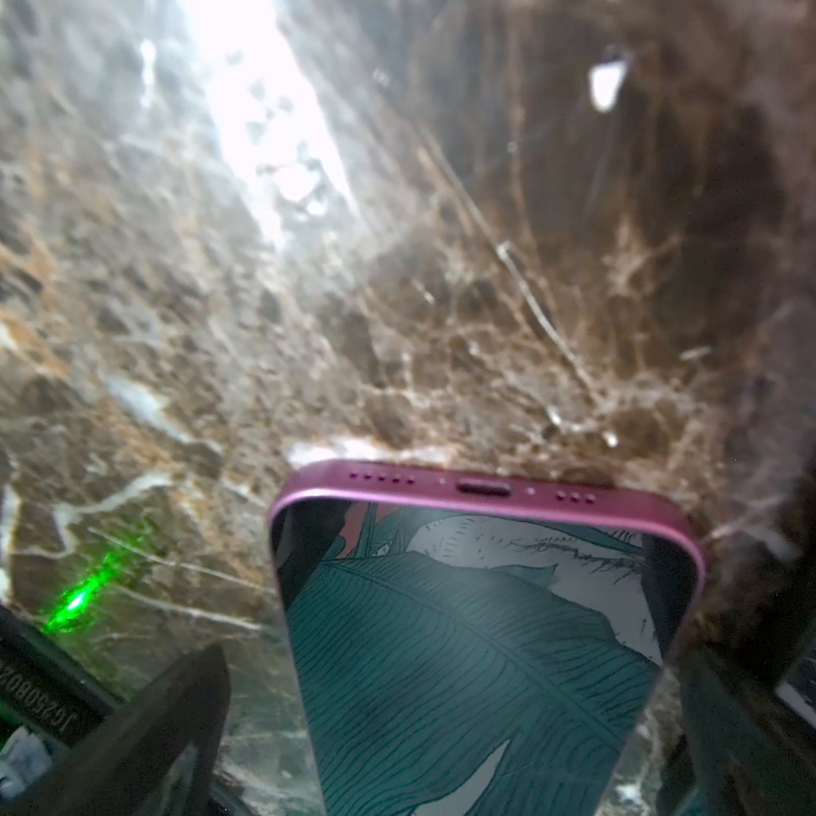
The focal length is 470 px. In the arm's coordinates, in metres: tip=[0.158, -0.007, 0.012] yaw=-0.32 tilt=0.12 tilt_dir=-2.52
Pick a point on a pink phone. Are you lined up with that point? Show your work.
Pink phone: at (489, 603)
Spot straight below the gripper: (453, 651)
Gap right in the image ≈ 0.006 m
Gap up in the image ≈ 0.016 m
Image right, in the arm's axes = (cos(yaw), sin(yaw)) = (cos(-0.32), sin(-0.32)) = (0.949, -0.315)
Image up, in the arm's axes = (-sin(yaw), cos(yaw)) = (0.315, 0.949)
Move = gap right × image right + gap up × image up = 0.006 × (0.949, -0.315) + 0.016 × (0.315, 0.949) = (0.011, 0.013) m
Target = tip + move = (0.158, -0.007) + (0.011, 0.013) = (0.169, 0.006) m
Length of the move = √(0.011² + 0.013²) = 0.017 m
Lined up (within 0.02 m)? 0.017 < 0.02, so yes
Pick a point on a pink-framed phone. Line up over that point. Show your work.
Pink-framed phone: at (325, 480)
Spot straight below the gripper: (453, 651)
Gap right in the image ≈ -0.021 m
Gap up in the image ≈ 0.042 m
Image right, in the arm's axes = (cos(yaw), sin(yaw)) = (cos(-0.32), sin(-0.32)) = (0.949, -0.315)
Image up, in the arm's axes = (-sin(yaw), cos(yaw)) = (0.315, 0.949)
Move = gap right × image right + gap up × image up = -0.021 × (0.949, -0.315) + 0.042 × (0.315, 0.949) = (-0.007, 0.046) m
Target = tip + move = (0.158, -0.007) + (-0.007, 0.046) = (0.151, 0.039) m
Length of the move = √((-0.007)² + 0.046²) = 0.047 m
Lined up before moving (within 0.02 m)? 0.047 ≥ 0.02, so no
